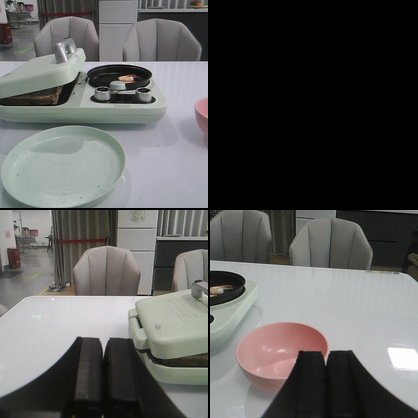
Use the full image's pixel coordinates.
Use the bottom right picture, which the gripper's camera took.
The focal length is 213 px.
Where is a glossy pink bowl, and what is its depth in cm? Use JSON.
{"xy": [282, 353], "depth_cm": 36.6}
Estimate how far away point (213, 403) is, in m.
0.294
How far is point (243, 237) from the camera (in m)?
1.487
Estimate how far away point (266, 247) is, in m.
1.429
